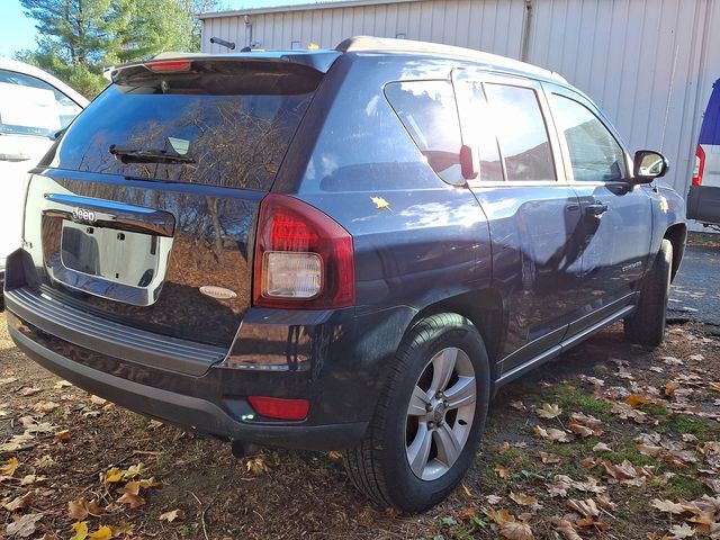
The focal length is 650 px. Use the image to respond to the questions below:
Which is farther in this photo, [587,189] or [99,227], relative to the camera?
[587,189]

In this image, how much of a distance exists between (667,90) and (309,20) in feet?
27.6

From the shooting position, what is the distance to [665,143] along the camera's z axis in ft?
39.7

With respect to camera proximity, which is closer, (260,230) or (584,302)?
(260,230)

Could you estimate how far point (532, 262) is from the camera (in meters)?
2.91

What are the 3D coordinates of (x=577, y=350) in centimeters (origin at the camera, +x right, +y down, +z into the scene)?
(162, 60, 480)

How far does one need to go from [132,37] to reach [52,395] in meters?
36.7

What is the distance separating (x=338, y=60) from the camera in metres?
2.29

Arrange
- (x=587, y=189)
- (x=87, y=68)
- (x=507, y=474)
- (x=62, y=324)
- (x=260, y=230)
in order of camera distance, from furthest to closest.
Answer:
(x=87, y=68) > (x=587, y=189) > (x=507, y=474) > (x=62, y=324) > (x=260, y=230)

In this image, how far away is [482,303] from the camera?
269cm

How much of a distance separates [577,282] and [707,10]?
10.5 meters

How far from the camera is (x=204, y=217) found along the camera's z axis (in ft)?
6.85

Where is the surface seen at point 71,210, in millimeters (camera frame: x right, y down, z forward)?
(-1107, -226, 2477)

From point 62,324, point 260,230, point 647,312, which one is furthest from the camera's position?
point 647,312

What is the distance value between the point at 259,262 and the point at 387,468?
0.88 meters

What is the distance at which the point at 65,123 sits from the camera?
520 cm

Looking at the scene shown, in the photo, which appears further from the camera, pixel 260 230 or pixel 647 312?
pixel 647 312

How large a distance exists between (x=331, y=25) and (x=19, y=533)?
14717mm

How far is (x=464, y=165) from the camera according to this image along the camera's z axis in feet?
8.75

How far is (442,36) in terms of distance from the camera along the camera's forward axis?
45.5 ft

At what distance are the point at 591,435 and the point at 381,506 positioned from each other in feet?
4.45

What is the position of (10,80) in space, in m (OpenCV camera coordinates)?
(-2.60, -1.41, 4.81)

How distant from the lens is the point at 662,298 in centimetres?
469
